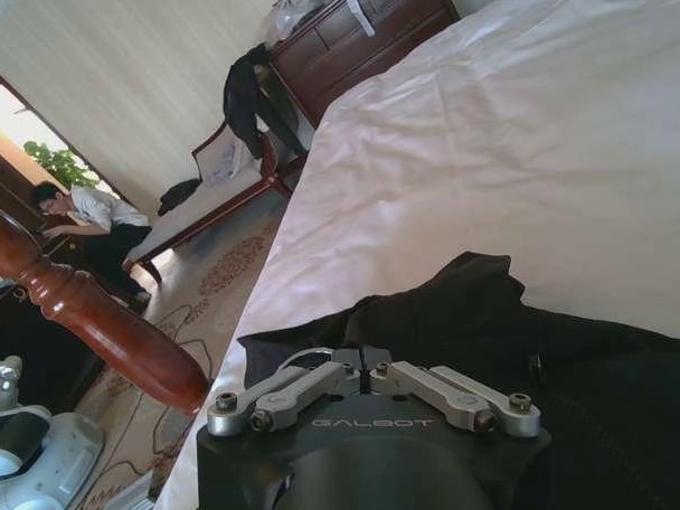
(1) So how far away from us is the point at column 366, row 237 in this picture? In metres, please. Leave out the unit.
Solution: 0.66
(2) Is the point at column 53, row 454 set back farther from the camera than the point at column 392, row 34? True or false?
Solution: False.
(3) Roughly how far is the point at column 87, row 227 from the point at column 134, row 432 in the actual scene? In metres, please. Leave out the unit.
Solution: 1.89
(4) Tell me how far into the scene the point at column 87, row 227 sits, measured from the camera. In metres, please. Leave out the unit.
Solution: 3.30
